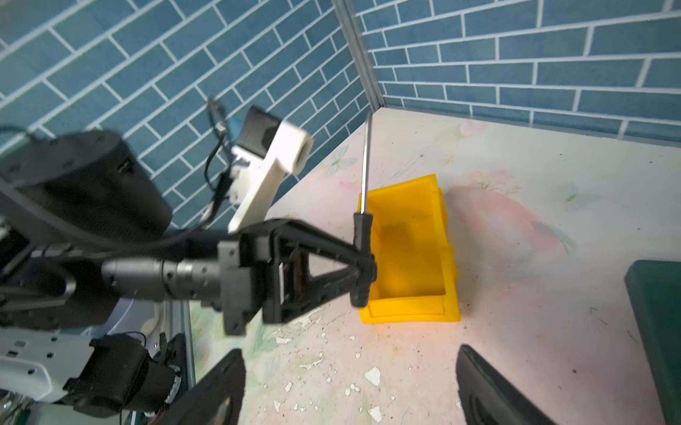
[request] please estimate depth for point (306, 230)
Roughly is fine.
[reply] It's roughly 6 in from the lens.
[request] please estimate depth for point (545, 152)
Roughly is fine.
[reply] It's roughly 15 in from the lens.
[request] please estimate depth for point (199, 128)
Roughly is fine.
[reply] It's roughly 22 in from the lens.
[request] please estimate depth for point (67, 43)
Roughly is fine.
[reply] It's roughly 16 in from the lens.
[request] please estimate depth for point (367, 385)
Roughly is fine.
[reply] It's roughly 12 in from the lens.
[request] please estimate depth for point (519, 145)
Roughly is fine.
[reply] It's roughly 16 in from the lens.
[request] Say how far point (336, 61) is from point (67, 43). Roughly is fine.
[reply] Close to 21 in.
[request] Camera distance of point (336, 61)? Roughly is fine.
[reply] I'd estimate 26 in.
